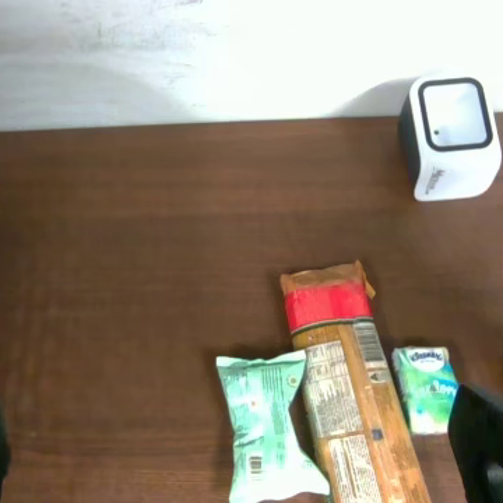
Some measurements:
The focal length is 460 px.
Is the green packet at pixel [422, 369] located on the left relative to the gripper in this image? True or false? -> false
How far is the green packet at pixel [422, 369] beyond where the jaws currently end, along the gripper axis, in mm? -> Approx. 257 millimetres.
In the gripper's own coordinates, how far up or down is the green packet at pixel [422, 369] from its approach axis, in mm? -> Down 208 millimetres.
